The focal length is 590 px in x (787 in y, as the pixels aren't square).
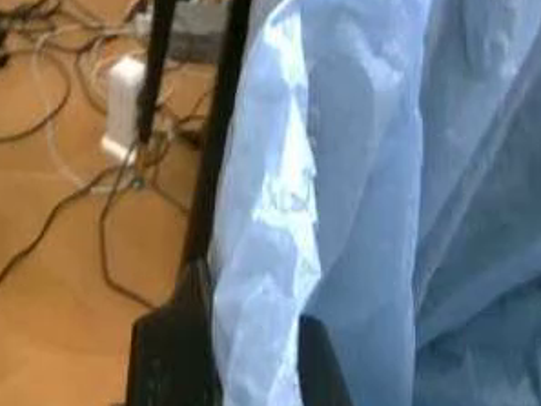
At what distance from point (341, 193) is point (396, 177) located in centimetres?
1.8

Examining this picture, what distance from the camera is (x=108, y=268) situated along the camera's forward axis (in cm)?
113.7

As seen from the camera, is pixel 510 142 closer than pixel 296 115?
No

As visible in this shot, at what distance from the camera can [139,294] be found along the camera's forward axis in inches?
43.83

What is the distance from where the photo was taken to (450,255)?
0.191 m

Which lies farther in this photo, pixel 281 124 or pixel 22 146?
pixel 22 146

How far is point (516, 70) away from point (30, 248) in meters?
1.104

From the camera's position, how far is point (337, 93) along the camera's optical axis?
0.407ft

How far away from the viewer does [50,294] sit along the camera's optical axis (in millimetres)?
1064

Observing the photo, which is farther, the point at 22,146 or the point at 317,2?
the point at 22,146

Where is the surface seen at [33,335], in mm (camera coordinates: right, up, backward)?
(-424, -177, -997)

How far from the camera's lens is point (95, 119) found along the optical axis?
1.424 metres

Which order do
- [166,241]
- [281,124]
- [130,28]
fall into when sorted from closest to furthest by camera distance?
1. [281,124]
2. [166,241]
3. [130,28]

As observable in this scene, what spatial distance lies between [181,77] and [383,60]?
1536mm

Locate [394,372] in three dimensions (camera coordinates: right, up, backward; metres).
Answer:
(0.033, -0.034, -0.161)

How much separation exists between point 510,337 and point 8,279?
104.0cm

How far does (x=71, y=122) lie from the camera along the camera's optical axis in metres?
1.400

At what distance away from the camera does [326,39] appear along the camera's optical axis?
12.1cm

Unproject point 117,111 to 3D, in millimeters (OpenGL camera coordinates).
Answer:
(-340, 153, -1303)

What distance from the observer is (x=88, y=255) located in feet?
3.753

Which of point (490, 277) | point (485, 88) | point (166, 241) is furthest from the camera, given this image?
point (166, 241)

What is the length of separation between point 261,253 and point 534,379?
5.00 inches

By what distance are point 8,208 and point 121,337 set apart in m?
0.360
